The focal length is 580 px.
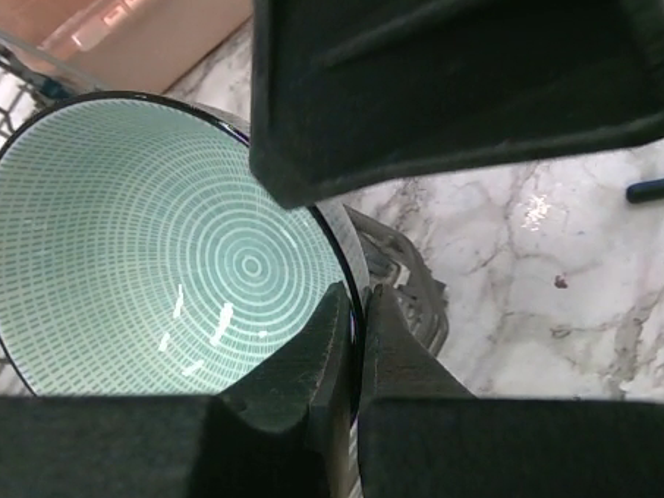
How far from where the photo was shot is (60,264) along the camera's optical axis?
17.9 centimetres

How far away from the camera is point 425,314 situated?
0.827ft

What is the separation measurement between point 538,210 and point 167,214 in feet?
0.953

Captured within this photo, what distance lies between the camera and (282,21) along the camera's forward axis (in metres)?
0.086

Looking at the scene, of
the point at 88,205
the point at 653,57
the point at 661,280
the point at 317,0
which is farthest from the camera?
the point at 661,280

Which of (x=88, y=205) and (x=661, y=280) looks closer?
(x=88, y=205)

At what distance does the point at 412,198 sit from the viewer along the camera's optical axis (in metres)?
0.428

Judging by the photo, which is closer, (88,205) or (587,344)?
(88,205)

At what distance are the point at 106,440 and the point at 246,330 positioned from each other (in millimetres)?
154

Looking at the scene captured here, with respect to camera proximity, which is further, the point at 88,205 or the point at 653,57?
the point at 88,205

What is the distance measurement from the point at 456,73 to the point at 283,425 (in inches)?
2.05

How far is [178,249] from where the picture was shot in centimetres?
18.7

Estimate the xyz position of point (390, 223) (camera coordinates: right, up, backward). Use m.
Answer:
(0.044, 0.019, -0.429)

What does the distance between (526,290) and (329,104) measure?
0.325 m

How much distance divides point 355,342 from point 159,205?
3.29 inches

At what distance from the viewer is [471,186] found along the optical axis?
0.415 meters

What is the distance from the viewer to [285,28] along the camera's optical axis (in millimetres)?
87

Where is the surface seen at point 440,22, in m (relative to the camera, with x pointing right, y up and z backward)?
(0.014, 0.030, -0.075)

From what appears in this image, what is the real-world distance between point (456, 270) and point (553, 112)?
33.9 cm

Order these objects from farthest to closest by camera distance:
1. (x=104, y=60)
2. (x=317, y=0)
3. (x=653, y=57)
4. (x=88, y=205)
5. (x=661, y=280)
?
(x=104, y=60) > (x=661, y=280) > (x=88, y=205) > (x=317, y=0) > (x=653, y=57)

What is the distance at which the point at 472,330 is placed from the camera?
391 millimetres

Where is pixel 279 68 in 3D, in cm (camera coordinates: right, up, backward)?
(-0.8, 2.9, -9.3)

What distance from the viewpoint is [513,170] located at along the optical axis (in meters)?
0.407
